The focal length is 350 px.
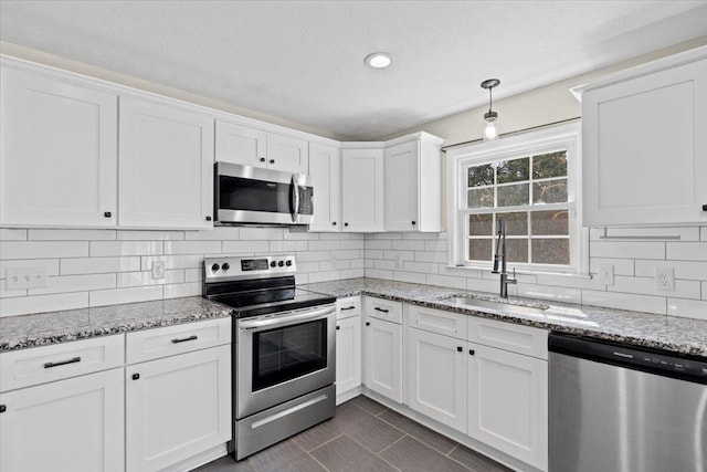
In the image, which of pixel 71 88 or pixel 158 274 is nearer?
pixel 71 88

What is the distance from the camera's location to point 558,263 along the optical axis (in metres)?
2.44

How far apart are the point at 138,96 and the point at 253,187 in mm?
861

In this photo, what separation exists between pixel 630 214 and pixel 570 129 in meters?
0.80

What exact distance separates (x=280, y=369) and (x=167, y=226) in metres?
1.17

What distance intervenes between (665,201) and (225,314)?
239 cm

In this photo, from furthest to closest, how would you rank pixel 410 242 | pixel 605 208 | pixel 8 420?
1. pixel 410 242
2. pixel 605 208
3. pixel 8 420

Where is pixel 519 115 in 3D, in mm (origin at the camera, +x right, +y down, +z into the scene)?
(1223, -886, 2539)

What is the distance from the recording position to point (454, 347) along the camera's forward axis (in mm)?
2209

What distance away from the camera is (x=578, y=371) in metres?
1.67

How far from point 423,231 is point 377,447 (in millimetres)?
1613

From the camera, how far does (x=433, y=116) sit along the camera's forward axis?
3004 millimetres

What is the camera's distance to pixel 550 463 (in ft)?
5.82

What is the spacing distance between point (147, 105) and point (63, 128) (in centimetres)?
45

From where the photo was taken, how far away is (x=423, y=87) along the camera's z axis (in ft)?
7.94

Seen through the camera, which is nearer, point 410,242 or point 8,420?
point 8,420

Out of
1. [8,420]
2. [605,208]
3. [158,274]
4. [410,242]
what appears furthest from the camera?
[410,242]

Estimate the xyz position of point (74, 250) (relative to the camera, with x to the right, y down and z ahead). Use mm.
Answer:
(-1684, 87, 2084)

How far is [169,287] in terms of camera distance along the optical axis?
2.43 m

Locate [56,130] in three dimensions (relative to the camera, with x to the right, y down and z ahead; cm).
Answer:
(-156, -55, 181)

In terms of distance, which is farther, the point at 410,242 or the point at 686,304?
the point at 410,242

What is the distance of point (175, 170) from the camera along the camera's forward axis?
221cm

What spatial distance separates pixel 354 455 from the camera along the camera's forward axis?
2.11 meters
